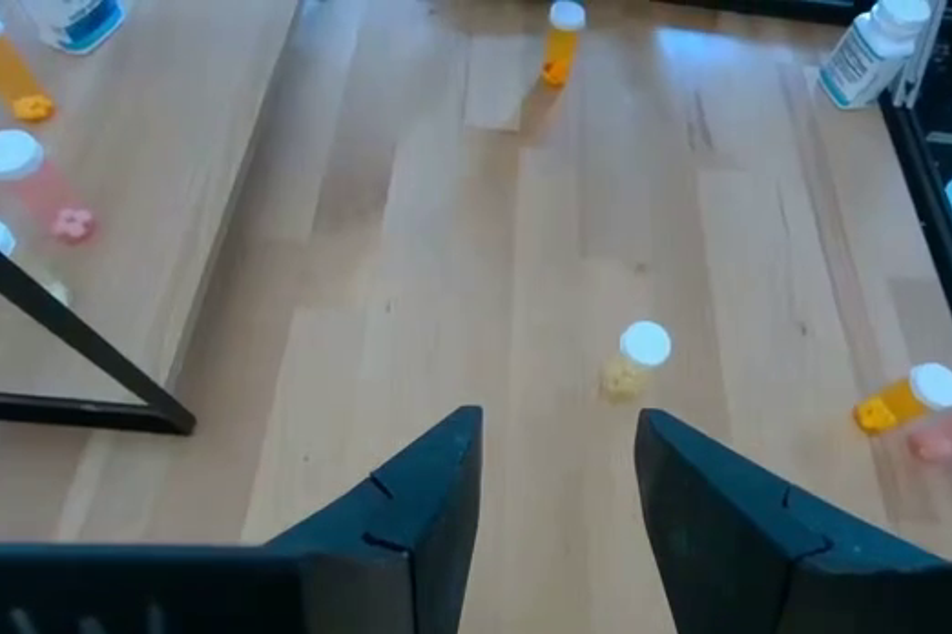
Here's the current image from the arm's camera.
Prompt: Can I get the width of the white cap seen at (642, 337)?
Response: 0.026 metres

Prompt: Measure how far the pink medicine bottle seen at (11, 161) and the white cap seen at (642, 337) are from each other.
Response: 0.327 metres

